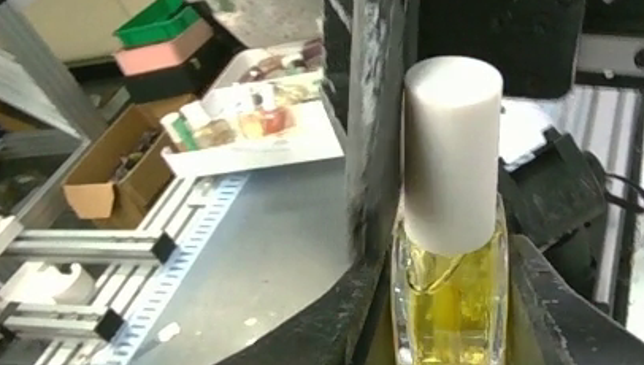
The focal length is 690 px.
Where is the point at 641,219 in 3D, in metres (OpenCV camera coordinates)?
(0.287, 0.034, 0.579)

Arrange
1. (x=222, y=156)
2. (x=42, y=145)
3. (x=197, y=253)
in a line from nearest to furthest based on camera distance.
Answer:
(x=197, y=253), (x=222, y=156), (x=42, y=145)

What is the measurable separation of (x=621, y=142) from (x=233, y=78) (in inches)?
22.80

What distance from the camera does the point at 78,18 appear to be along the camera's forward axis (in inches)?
107.44

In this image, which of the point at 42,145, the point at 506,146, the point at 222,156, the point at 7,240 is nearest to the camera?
the point at 506,146

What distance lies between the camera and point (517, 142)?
48.6cm

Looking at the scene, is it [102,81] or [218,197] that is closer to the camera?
[218,197]

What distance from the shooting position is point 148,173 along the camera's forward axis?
88.97 inches

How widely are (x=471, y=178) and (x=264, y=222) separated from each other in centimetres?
71.4

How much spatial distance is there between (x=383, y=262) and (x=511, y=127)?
39.2 centimetres

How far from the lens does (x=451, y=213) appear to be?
0.11 metres

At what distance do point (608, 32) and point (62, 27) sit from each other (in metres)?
2.78

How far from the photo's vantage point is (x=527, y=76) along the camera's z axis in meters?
0.16

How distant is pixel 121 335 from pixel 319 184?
0.26 m

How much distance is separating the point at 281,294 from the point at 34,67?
1.87 metres

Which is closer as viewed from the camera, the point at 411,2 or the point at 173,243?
the point at 411,2

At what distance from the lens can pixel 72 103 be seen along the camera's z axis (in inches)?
95.11

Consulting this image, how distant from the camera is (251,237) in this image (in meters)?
0.80

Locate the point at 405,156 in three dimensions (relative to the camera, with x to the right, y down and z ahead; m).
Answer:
(0.014, -0.004, 0.112)

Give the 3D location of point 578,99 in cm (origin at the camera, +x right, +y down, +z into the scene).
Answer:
(28.7, -9.4, 73.2)

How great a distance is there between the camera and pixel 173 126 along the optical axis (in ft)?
3.01

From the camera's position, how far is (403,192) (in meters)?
0.12

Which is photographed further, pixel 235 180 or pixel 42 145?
pixel 42 145
